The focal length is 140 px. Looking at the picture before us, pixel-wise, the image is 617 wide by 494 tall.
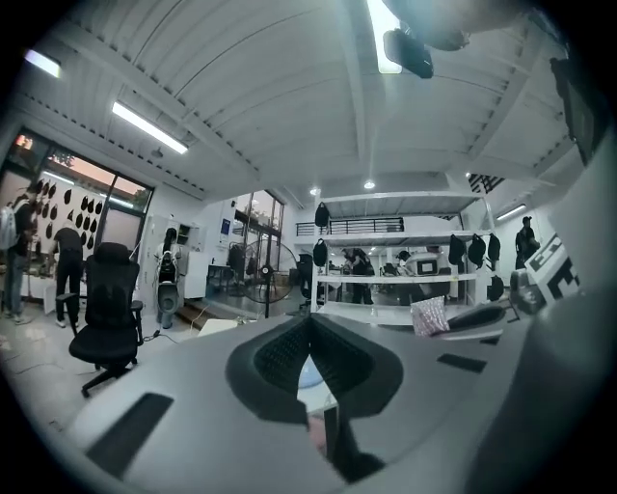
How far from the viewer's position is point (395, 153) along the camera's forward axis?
6.026 feet

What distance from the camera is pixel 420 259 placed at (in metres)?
1.25

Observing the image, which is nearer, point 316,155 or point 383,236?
point 383,236

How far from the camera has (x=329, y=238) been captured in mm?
1442

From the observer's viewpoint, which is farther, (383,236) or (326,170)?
(326,170)

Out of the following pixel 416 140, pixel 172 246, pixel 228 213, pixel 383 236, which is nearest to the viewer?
pixel 383 236

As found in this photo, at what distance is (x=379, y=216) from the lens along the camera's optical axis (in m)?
1.89

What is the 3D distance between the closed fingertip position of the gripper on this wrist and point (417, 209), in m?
2.06

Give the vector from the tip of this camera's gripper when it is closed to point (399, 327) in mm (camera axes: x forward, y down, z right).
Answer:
(886, 644, 754)

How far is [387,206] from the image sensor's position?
1588 millimetres

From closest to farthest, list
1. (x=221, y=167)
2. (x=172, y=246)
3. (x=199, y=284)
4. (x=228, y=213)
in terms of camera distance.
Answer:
(x=172, y=246) < (x=221, y=167) < (x=199, y=284) < (x=228, y=213)

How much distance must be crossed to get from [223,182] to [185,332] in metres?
2.93

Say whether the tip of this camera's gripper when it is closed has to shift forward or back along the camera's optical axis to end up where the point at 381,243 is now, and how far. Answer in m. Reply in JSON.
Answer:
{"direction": "forward", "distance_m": 1.477}

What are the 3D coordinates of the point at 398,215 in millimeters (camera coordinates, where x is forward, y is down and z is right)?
(1784, -388, 1239)

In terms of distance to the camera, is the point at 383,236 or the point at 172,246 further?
the point at 172,246

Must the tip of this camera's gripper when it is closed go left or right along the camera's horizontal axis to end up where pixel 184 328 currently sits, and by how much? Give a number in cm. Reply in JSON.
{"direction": "left", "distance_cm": 192.3}

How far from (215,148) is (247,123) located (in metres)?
0.59

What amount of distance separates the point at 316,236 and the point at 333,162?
1504mm

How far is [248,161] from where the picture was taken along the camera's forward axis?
228.0cm

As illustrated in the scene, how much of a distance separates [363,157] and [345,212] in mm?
979

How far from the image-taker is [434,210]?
60.08 inches

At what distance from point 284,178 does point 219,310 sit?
9.227ft

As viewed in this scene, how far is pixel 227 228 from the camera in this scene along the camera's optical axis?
395.9cm

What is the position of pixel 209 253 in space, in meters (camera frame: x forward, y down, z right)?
(3.323, 0.240, -2.526)

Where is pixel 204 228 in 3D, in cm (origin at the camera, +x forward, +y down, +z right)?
(314.2, -39.0, -254.2)

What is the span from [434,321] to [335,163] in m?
2.55

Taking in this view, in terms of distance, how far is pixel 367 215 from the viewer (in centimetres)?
193.4
